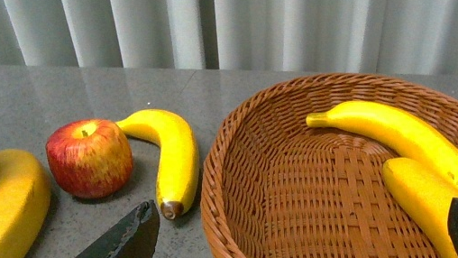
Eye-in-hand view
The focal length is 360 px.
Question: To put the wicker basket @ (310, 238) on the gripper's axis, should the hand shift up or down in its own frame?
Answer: down

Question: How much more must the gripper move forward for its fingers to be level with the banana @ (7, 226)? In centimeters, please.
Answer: 11.5

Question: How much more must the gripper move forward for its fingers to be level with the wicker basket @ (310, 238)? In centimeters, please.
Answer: 12.5

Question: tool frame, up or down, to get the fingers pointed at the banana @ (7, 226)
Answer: down

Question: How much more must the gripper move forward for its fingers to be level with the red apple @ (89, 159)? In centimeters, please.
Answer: 18.0

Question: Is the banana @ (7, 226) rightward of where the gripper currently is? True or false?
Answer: False.

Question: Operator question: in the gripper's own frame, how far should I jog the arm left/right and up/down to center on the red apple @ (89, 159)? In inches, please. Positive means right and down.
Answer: [-6.3, +4.3]

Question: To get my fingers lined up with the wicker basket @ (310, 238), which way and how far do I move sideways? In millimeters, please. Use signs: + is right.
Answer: +28

